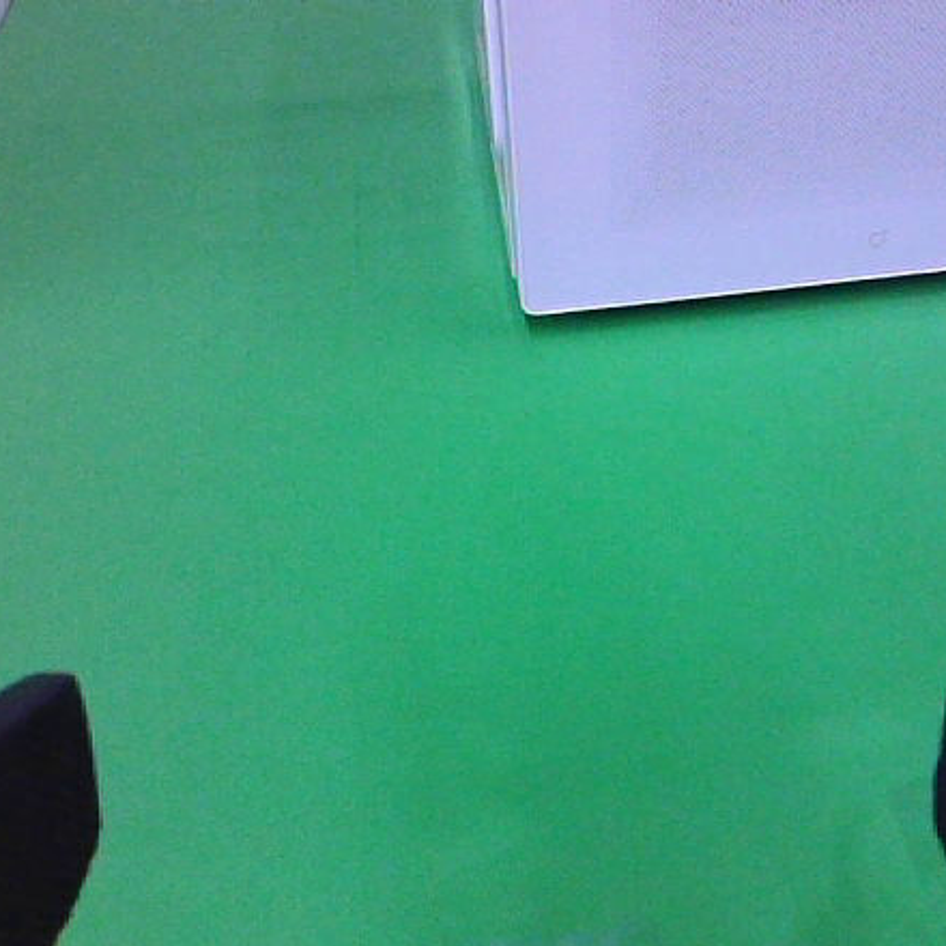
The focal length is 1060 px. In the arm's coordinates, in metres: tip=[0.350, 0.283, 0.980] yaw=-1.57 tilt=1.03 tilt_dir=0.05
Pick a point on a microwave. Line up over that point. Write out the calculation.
Microwave: pixel (848, 130)
Going straight down, the gripper lands: below the image
Gap right in the image ~ 0.140 m
Gap up in the image ~ 0.379 m
Image right, in the arm's axes = (cos(yaw), sin(yaw)) = (cos(-1.57), sin(-1.57)) = (0.001, -1.000)
Image up, in the arm's axes = (-sin(yaw), cos(yaw)) = (1.000, 0.001)
Move = gap right * image right + gap up * image up = 0.140 * (0.001, -1.000) + 0.379 * (1.000, 0.001) = (0.379, -0.140) m
Goal = tip + move = (0.350, 0.283) + (0.379, -0.140) = (0.729, 0.143) m
Distance to move = sqrt(0.379**2 + (-0.140)**2) = 0.404 m
Lined up before moving (within 0.02 m)? 0.404 >= 0.02, so no
